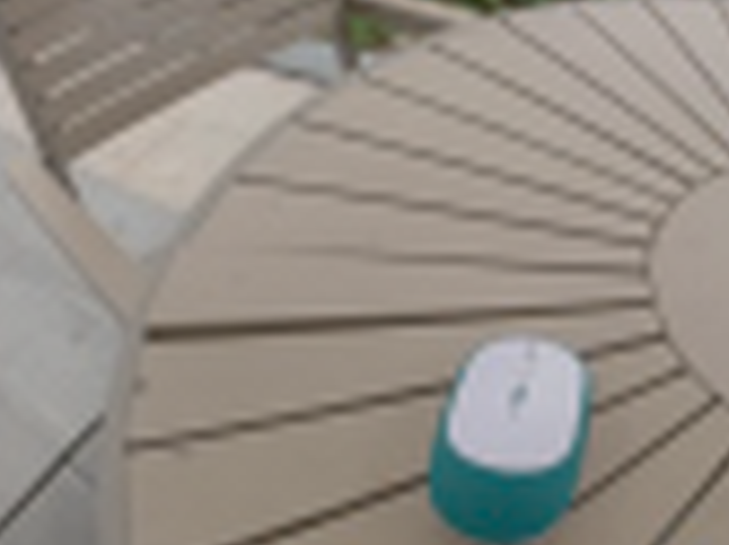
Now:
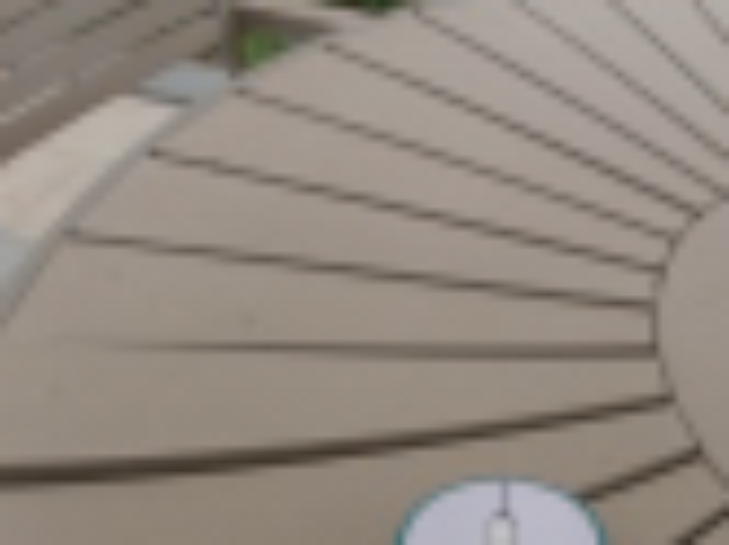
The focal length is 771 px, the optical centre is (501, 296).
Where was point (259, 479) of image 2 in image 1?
[376, 334]
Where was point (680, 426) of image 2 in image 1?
[654, 319]
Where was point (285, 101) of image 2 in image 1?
[393, 83]
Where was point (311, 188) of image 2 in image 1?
[417, 153]
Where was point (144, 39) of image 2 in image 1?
[266, 20]
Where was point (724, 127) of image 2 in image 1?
[728, 123]
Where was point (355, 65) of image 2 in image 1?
[454, 64]
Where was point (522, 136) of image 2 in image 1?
[573, 123]
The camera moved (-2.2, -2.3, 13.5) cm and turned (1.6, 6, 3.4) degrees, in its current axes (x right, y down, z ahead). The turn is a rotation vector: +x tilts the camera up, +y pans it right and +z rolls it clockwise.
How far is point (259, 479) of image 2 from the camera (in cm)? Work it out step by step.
Same point in image 1: (376, 334)
Lens distortion: too large to triangulate
Depth by eye ≈ 22.8 cm
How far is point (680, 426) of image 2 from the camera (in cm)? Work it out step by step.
Same point in image 1: (654, 319)
Lens distortion: small
Without the rotation = (654, 319) rotated by (-1.6, -6, -3.4) degrees = (573, 333)
Shift in x = 573 - 680 = -107 px
Pixels from centre = 573 - 501 = 72 px
Depth = (focal length · move right - pixels from centre · move ahead) / shift = (771 · (-2.2) - 72 · 13.5) / (-107) = (-1696.2 - 972) / (-107) = -2668.2 / (-107) = 24.9 cm
